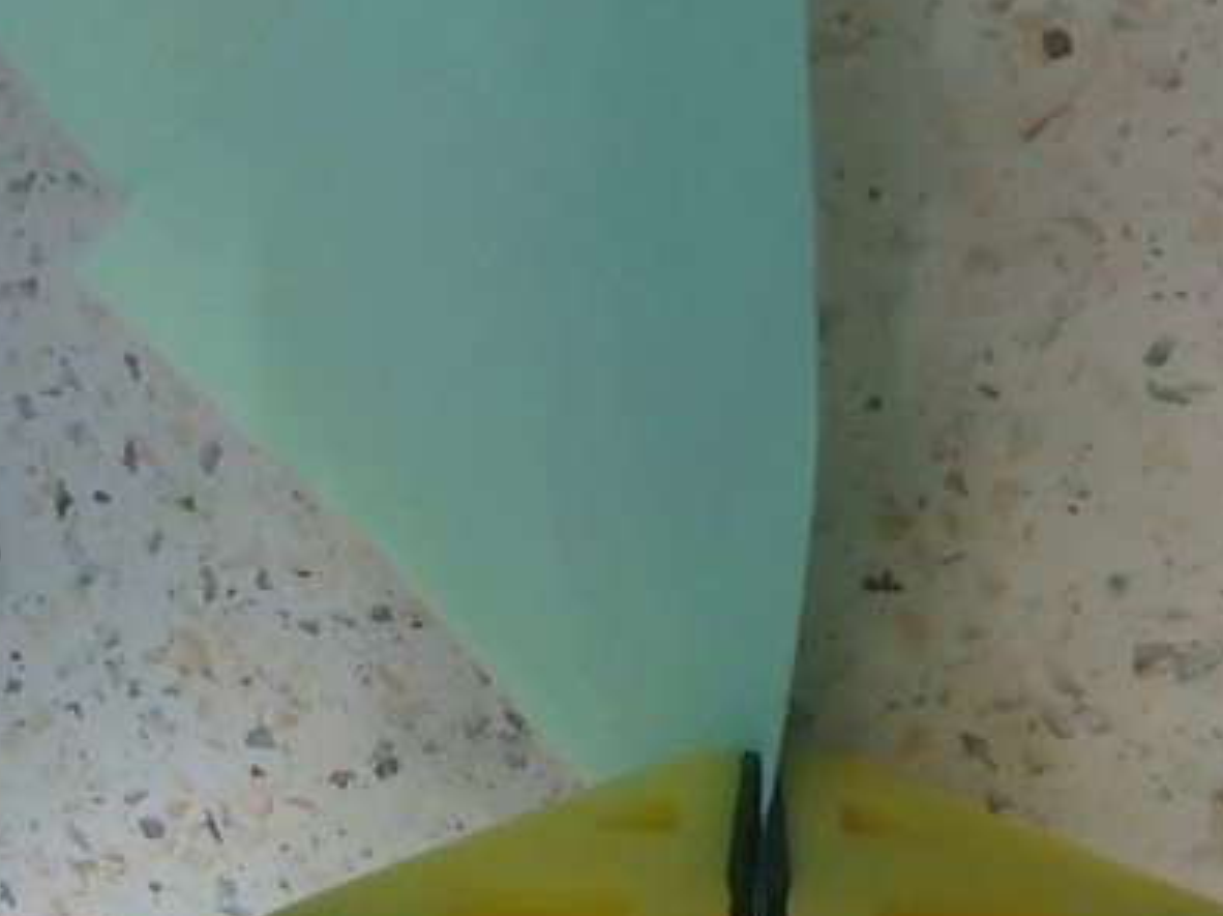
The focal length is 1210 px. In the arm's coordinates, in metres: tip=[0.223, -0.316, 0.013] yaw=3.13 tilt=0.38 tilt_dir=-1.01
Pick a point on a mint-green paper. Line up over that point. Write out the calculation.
Mint-green paper: at (467, 225)
Going straight down, the gripper lands at: (770, 787)
Offset right in the picture ≈ -0.024 m
Offset up in the picture ≈ 0.045 m
Picture right, in the arm's axes = (cos(yaw), sin(yaw)) = (cos(3.13), sin(3.13)) = (-1.000, 0.012)
Picture up, in the arm's axes = (-sin(yaw), cos(yaw)) = (-0.012, -1.000)
Move = offset right * picture right + offset up * picture up = -0.024 * (-1.000, 0.012) + 0.045 * (-0.012, -1.000) = (0.023, -0.045) m
Goal = tip + move = (0.223, -0.316) + (0.023, -0.045) = (0.246, -0.361) m
Length of the move = sqrt(0.023^2 + (-0.045)^2) = 0.051 m
Already lined up (within 0.02 m)? 0.051 >= 0.02, so no
